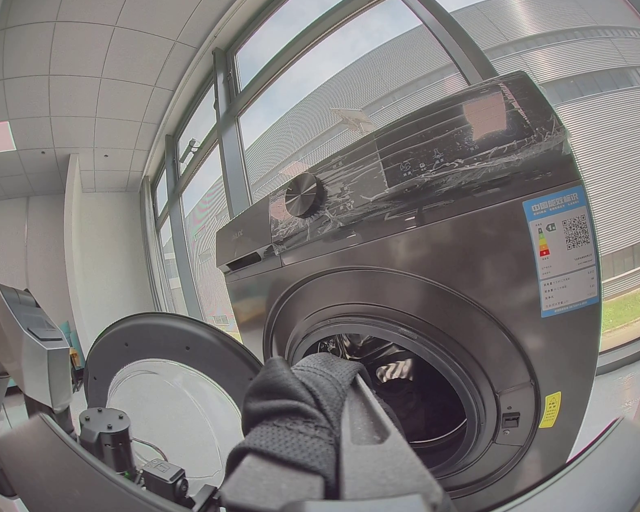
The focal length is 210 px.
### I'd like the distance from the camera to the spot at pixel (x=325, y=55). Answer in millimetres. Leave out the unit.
959

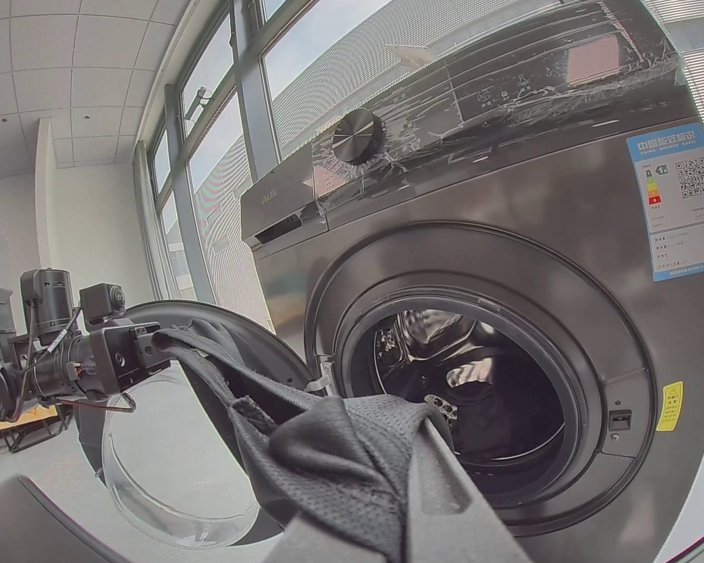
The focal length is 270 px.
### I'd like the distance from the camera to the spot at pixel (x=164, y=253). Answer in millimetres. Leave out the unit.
3259

